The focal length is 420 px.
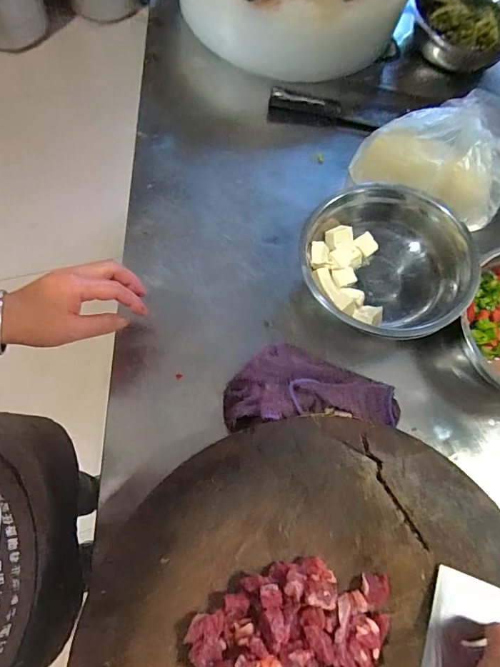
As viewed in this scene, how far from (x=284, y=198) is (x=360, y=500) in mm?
407

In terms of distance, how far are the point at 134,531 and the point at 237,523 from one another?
0.094 metres

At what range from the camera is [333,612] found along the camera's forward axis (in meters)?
0.371

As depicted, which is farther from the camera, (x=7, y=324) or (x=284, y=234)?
(x=284, y=234)

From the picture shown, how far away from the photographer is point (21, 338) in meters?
0.371

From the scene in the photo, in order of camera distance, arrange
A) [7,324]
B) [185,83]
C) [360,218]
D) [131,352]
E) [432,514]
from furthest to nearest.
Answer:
[185,83]
[360,218]
[131,352]
[432,514]
[7,324]

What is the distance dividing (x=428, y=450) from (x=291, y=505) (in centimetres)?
15.1

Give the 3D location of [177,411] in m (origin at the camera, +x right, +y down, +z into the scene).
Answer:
(-0.081, 0.086, 0.468)

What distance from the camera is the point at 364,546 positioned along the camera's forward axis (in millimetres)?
403

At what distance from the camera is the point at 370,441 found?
43.7 cm

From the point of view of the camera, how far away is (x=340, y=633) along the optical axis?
36.2 centimetres

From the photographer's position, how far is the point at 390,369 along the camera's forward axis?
0.537 meters

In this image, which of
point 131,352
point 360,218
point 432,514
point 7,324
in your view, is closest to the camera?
point 7,324

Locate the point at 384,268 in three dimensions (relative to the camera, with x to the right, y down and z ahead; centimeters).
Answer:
(17.7, -8.7, 56.1)

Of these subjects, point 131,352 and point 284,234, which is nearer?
point 131,352

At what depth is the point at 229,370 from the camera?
1.610ft

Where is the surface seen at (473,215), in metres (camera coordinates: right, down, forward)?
(0.278, -0.148, 0.532)

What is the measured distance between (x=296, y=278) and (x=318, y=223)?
7.4cm

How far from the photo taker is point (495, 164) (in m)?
0.501

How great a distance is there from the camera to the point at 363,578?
0.394 m

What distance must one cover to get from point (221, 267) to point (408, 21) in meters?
0.581

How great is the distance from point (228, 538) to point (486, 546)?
9.71 inches

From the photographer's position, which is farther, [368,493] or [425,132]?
[425,132]
